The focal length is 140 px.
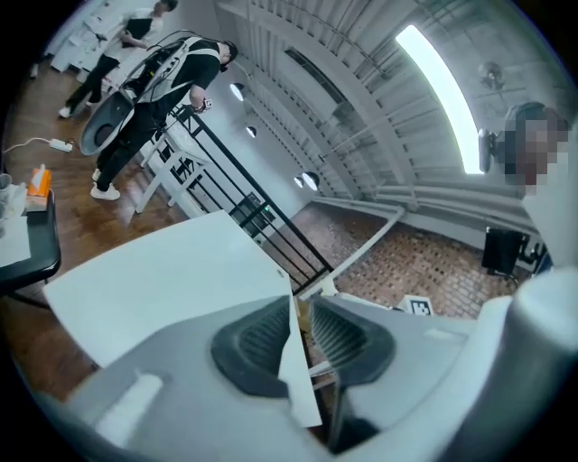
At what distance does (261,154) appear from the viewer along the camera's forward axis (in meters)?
4.141

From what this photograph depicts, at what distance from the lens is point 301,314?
1523 millimetres

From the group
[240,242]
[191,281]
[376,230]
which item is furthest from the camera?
[376,230]

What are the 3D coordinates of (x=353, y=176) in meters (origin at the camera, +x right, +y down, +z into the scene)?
(1.502, -1.306, 3.094)

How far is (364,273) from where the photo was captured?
1637 millimetres

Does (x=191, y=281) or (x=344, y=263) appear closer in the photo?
(x=191, y=281)

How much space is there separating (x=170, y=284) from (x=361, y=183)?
3631 mm

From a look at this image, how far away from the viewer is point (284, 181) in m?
4.507

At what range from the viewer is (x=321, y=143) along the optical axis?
2.823 m

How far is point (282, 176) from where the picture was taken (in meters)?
4.449

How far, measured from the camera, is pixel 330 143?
9.215ft

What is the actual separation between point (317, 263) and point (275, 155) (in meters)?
3.738

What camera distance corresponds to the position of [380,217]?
2.264 metres

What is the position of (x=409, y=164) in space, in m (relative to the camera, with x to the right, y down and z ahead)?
(1.666, -0.921, 1.484)

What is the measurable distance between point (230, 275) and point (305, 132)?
3383 mm

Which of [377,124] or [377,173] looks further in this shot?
[377,173]

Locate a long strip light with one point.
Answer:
(442,100)

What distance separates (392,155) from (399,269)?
4.732 ft
